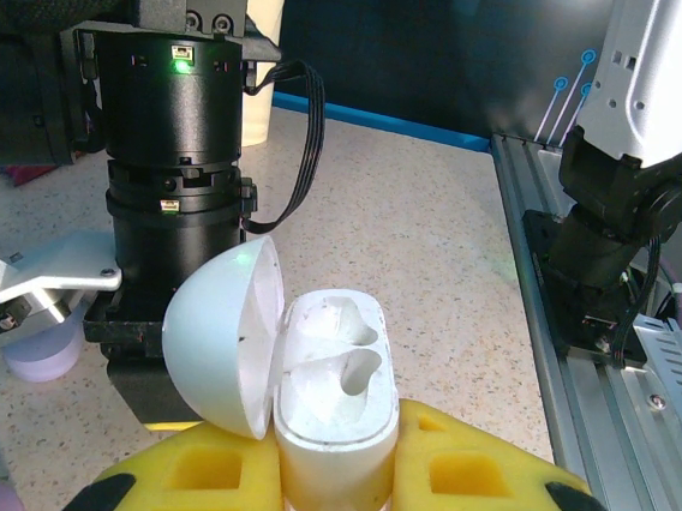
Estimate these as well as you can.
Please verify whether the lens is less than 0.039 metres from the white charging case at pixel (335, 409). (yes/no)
no
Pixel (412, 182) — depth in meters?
0.530
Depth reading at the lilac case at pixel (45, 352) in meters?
0.260
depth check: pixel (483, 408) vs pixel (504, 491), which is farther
pixel (483, 408)
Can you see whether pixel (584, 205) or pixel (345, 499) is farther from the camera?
pixel (584, 205)
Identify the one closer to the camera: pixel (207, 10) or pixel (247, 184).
pixel (207, 10)
